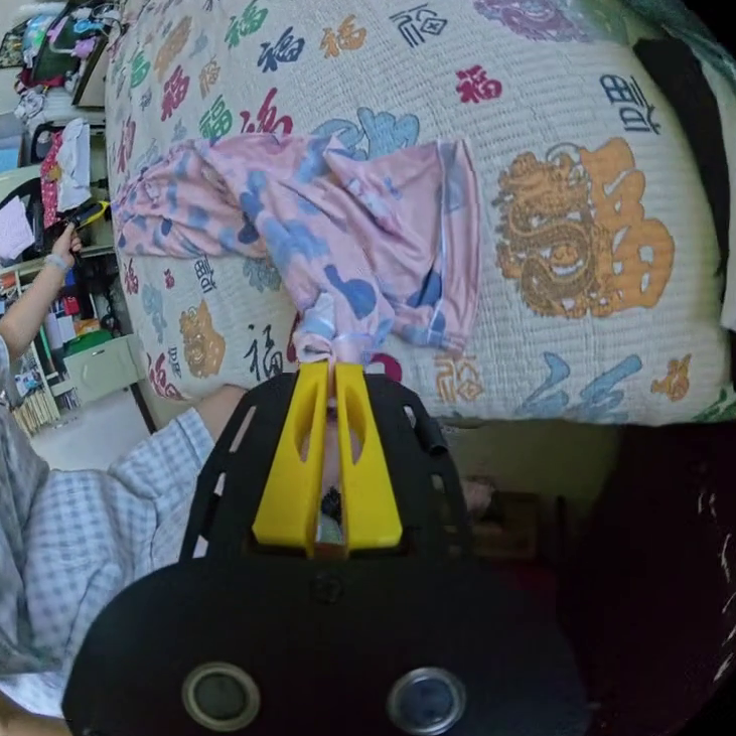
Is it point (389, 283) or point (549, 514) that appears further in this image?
point (549, 514)

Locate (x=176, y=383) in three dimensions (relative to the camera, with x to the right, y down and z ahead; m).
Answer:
(-0.477, 0.037, 0.606)

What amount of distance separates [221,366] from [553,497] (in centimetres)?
98.4

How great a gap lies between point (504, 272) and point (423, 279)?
7.7 cm

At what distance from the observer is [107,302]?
178.0 cm

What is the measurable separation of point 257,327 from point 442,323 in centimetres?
28.2

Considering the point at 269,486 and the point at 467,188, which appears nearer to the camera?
the point at 269,486

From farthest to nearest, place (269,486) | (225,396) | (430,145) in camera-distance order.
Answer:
(225,396)
(430,145)
(269,486)

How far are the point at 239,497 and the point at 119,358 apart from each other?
238.0 cm

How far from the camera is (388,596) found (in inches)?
1.71

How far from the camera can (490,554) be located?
628 mm

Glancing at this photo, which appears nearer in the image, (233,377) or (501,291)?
(501,291)

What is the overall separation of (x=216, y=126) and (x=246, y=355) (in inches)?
15.10

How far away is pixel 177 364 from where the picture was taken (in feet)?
1.899

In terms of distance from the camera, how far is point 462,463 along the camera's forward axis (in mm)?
844

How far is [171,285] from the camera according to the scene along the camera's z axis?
498mm

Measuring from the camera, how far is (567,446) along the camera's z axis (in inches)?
26.59

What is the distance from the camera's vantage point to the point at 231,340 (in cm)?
45.4

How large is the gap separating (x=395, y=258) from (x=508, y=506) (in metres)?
0.823

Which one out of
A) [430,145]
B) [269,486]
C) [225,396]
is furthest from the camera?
[225,396]

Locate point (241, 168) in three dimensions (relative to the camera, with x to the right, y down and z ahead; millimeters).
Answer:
(-154, -256, 285)

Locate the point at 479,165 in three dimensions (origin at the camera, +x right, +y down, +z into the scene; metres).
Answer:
(0.105, -0.179, 0.208)

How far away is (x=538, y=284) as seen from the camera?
0.735 feet
